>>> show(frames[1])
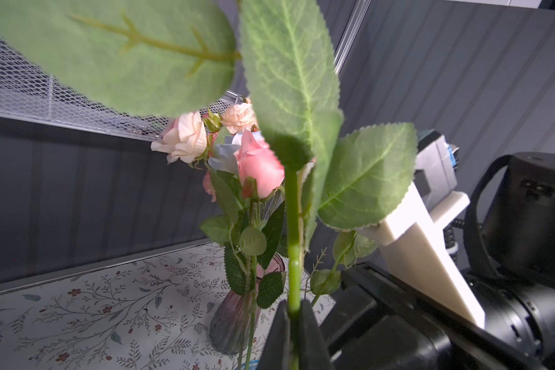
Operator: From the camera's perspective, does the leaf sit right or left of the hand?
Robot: right
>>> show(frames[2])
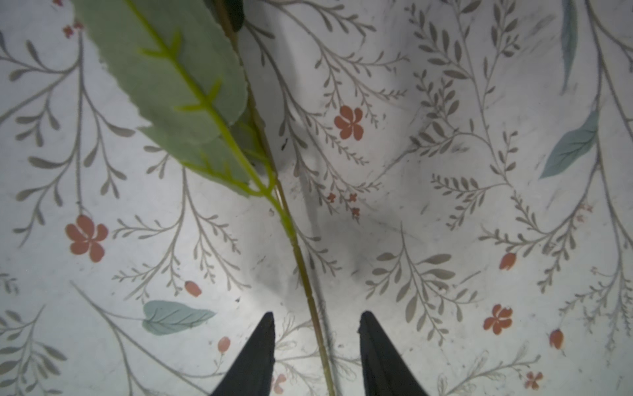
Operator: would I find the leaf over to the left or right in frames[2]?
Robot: left
